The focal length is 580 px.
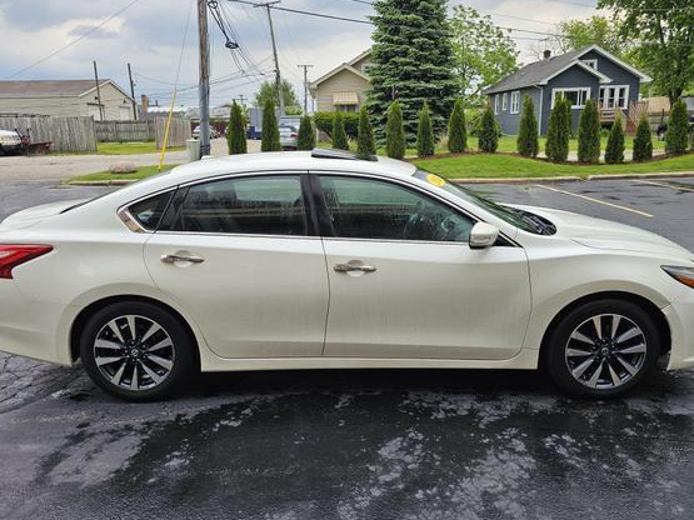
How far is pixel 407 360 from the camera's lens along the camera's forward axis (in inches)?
142

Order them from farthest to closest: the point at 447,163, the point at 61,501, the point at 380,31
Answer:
1. the point at 380,31
2. the point at 447,163
3. the point at 61,501

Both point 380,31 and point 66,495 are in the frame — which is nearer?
point 66,495

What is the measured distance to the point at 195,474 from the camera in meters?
2.96

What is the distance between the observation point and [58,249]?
3544 mm

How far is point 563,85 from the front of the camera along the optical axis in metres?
37.2

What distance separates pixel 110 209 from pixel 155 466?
5.20 ft

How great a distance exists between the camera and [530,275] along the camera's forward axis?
346 centimetres

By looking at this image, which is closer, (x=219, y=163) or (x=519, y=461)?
(x=519, y=461)

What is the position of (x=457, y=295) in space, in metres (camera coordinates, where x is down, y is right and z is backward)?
(0.21, 0.66, -3.47)

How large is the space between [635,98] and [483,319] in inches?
1673

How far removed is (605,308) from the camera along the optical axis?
3.50 m

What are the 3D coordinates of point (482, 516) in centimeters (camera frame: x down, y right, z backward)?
(115, 61, -262)

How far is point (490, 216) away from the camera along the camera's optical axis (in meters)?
3.56

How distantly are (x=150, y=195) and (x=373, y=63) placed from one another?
89.8 ft

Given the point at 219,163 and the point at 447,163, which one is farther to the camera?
the point at 447,163

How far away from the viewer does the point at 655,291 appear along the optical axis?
3482 millimetres

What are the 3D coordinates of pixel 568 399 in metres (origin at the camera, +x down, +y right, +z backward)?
(0.88, 1.40, -3.68)

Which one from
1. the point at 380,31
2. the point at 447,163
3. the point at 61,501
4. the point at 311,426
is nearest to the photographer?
the point at 61,501

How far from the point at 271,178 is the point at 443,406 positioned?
1.78 meters

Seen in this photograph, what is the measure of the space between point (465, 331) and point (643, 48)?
47297mm

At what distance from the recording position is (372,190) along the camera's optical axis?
3.58 meters

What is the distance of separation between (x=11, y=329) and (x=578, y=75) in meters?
39.6
